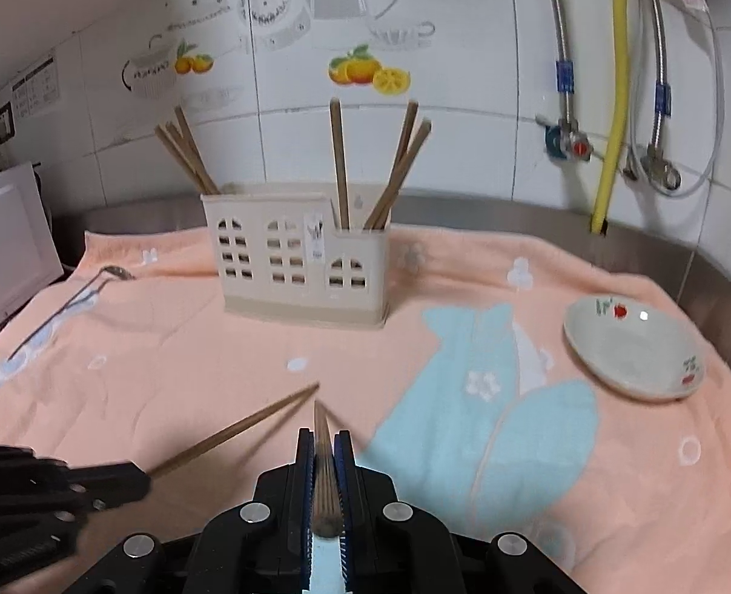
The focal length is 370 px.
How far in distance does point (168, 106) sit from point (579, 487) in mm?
659

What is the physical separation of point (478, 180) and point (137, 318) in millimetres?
465

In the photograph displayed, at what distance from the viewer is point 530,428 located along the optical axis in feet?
0.89

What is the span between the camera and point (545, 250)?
433mm

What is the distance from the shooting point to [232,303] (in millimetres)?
419

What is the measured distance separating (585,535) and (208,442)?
289mm

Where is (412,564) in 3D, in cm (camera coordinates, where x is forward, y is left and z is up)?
(5.9, -1.1, -5.1)

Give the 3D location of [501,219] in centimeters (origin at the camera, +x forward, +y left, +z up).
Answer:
(44.3, -17.2, 10.0)

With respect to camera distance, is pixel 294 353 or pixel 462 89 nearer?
pixel 294 353

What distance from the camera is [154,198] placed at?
1.720 feet

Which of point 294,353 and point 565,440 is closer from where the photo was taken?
point 565,440

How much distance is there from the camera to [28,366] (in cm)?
31.6

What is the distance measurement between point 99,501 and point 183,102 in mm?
523

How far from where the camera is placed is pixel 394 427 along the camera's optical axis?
277 mm

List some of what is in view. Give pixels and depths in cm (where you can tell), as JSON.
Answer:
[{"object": "metal spoon", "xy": [78, 300], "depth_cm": 43.4}, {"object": "yellow hose", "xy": [621, 82]}, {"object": "holder", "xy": [302, 263], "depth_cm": 36.9}, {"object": "white saucer", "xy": [635, 354], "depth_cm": 34.2}]

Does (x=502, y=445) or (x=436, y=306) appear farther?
(x=436, y=306)

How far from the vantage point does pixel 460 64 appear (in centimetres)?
37.9

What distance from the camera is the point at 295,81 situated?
42.0 centimetres
